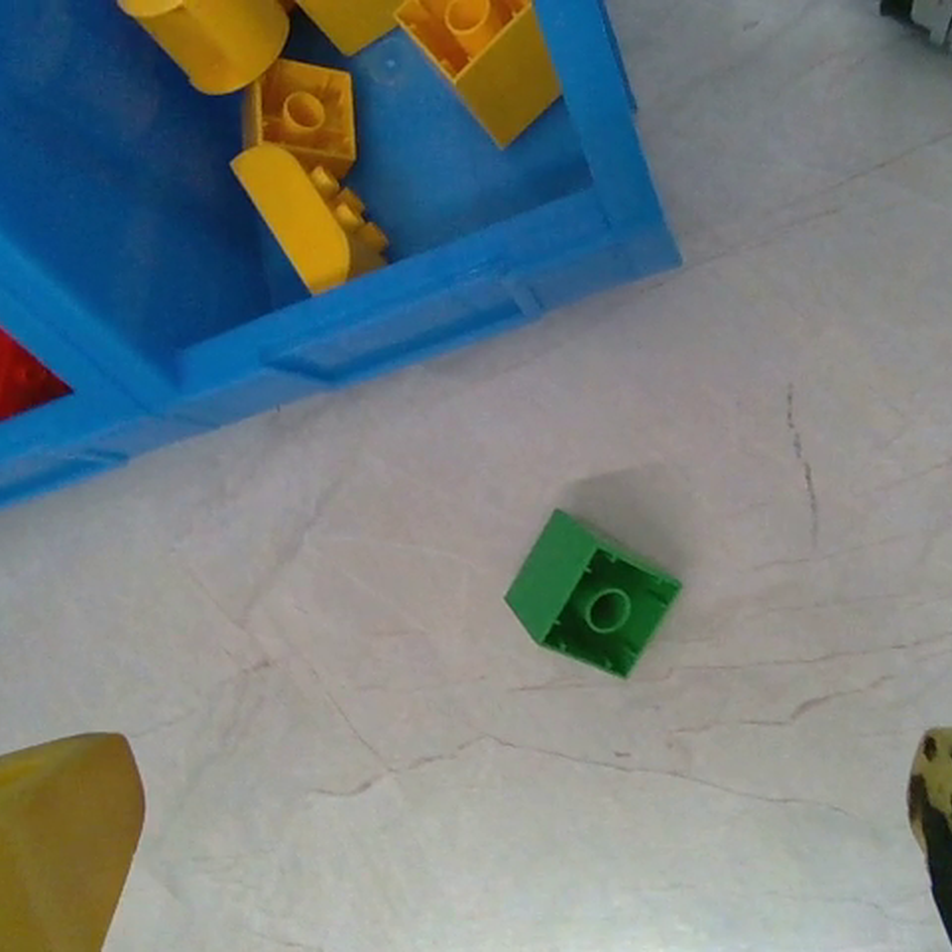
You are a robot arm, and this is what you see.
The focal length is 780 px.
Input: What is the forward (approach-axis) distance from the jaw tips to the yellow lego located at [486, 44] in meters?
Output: 0.178 metres.
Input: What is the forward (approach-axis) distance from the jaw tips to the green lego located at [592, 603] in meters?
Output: 0.104 metres.
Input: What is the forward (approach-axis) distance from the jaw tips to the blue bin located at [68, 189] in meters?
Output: 0.144 metres.
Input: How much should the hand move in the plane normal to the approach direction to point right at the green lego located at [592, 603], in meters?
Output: Right by 0.020 metres, down by 0.049 metres.
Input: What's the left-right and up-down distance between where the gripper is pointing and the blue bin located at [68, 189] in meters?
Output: Left by 0.117 metres, up by 0.051 metres.
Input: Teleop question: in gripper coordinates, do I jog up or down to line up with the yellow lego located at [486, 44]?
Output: Up.
